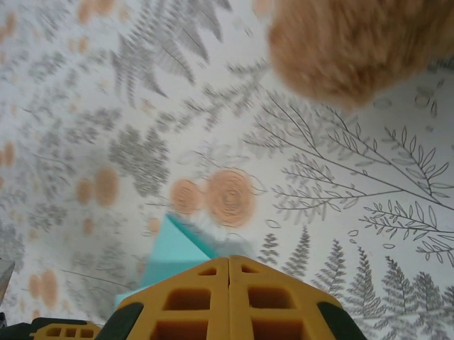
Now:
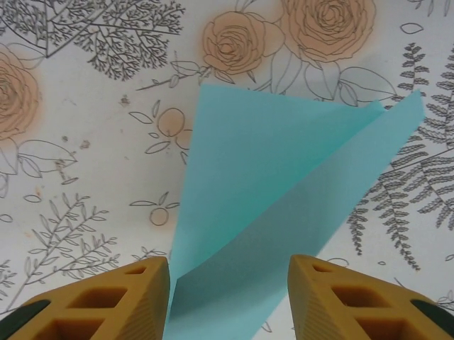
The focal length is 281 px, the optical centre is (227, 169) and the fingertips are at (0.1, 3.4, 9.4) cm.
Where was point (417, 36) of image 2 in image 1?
[275, 230]
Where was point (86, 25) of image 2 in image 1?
[136, 167]
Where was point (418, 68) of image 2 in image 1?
[272, 251]
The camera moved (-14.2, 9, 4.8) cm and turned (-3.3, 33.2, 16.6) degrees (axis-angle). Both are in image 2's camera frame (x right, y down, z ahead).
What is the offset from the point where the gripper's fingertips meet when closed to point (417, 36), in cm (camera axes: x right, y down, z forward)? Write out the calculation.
Same point in image 1: (275, 230)
Lens distortion: small
With the camera's turn undone = (275, 230) rotated by (3.3, -33.2, -16.6) degrees = (122, 224)
Parallax in x = 122 - 417 = -295 px
Pixels from centre = 122 - 227 = -105 px
Depth = (focal length * move right - pixels from centre * move ahead) / parallax = (281 * (-14.2) - (-105) * 4.8) / (-295) = (-3990.2 - (-504)) / (-295) = -3486.2 / (-295) = 11.8 cm
Right of the camera: about 8.1 cm
Down from the camera: about -5.7 cm
From the fingertips = (right, down, depth) - fingertips = (8.1, -5.7, 11.8) - (0.1, 3.4, 9.4) = (8.0, -9.1, 2.4) cm
Would the fingertips close on that exact spot? no
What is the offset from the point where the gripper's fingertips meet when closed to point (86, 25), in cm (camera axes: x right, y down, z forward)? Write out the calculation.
Same point in image 1: (136, 167)
Lens distortion: small
With the camera's turn undone = (136, 167) rotated by (3.3, -33.2, -16.6) degrees = (-115, 217)
Parallax in x = -115 - 86 = -201 px
Pixels from centre = -115 - 227 = -342 px
Depth = (focal length * move right - pixels from centre * move ahead) / parallax = (281 * (-14.2) - (-342) * 4.8) / (-201) = (-3990.2 - (-1641.6)) / (-201) = -2348.6 / (-201) = 11.7 cm
Right of the camera: about -6.0 cm
Down from the camera: about -6.1 cm
From the fingertips = (right, down, depth) - fingertips = (-6.0, -6.1, 11.7) - (0.1, 3.4, 9.4) = (-6.1, -9.5, 2.3) cm
Would the fingertips close on that exact spot? no
